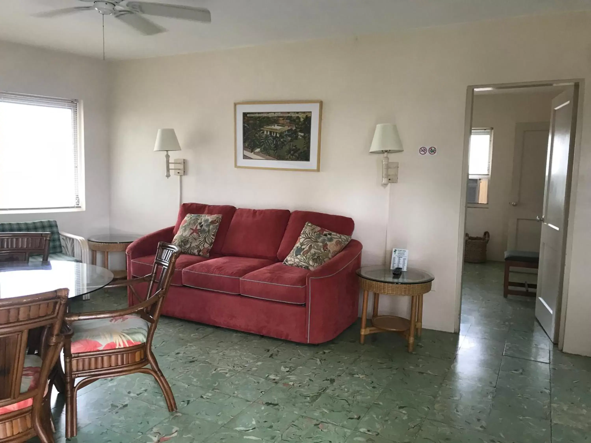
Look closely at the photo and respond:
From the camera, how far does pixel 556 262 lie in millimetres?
3596

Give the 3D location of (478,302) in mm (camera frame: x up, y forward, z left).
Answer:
(-823, 4711, -1868)

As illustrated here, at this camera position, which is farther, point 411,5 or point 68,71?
point 68,71

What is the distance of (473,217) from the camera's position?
697cm

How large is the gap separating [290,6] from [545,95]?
4517 mm

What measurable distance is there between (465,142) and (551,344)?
5.60 ft

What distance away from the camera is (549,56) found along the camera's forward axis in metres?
3.37

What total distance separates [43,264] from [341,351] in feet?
6.80

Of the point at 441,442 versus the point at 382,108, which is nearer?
the point at 441,442

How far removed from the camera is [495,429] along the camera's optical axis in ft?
7.75

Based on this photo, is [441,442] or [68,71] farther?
[68,71]

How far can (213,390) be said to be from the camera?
273 cm

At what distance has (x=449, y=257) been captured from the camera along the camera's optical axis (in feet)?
12.5

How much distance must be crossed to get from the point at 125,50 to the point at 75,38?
0.51 meters

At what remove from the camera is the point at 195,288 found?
12.5ft

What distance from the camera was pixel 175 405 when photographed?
2494mm

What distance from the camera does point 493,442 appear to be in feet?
7.38

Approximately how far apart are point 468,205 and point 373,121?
374 cm

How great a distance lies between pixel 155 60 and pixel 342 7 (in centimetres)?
246

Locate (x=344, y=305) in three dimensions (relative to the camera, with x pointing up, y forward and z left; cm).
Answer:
(-65, 361, -38)

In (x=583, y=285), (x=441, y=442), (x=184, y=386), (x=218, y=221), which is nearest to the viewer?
(x=441, y=442)

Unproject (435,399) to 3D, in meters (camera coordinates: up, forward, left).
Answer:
(-1.03, 2.67, -0.81)

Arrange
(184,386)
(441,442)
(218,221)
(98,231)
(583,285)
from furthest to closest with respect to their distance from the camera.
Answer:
(98,231) → (218,221) → (583,285) → (184,386) → (441,442)
